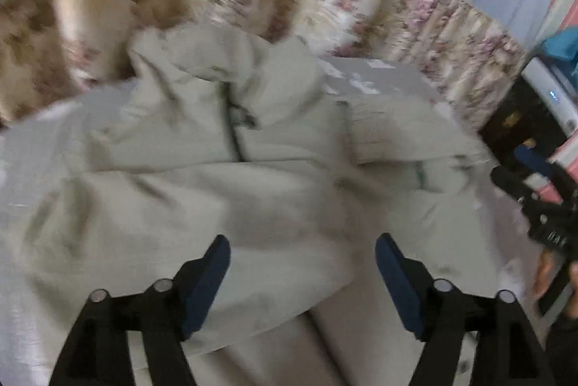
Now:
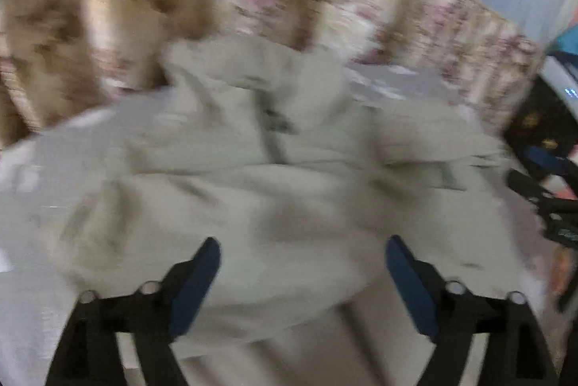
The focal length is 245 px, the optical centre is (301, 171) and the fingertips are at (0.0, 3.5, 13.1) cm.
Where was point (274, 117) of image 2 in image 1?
[240, 111]
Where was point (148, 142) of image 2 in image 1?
[110, 137]
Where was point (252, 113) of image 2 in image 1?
[216, 107]
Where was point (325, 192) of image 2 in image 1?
[290, 193]
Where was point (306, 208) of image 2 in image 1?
[270, 210]
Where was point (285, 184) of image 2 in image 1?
[248, 183]
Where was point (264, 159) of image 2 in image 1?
[227, 156]
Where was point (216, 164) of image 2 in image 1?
[177, 161]
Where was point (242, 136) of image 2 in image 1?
[205, 132]
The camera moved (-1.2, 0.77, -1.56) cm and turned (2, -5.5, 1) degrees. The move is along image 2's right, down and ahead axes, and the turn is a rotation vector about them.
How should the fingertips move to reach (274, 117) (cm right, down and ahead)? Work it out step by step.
In image 1: (240, 111)
Lens distortion: too large to triangulate
Estimated depth ≈ 28.1 cm
Right of the camera = (x − centre x) × depth / focal length = (274 − 301) × 28.1 / 245 = -3.1 cm
Down from the camera = (y − centre y) × depth / focal length = (117 − 171) × 28.1 / 245 = -6.2 cm
From the fingertips = (right, down, depth) − fingertips = (-3.1, -6.2, 28.1) − (0.0, 3.5, 13.1) = (-3.1, -9.7, 15.0) cm
Between the fingers? no
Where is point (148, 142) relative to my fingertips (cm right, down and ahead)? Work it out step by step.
In image 1: (110, 137)
Lens distortion: too large to triangulate
Estimated depth ≈ 23.8 cm
Right of the camera ≈ -17.4 cm
Down from the camera ≈ -3.3 cm
From the fingertips = (right, down, depth) − fingertips = (-17.4, -3.3, 23.8) − (0.0, 3.5, 13.1) = (-17.4, -6.8, 10.7) cm
Between the fingers? no
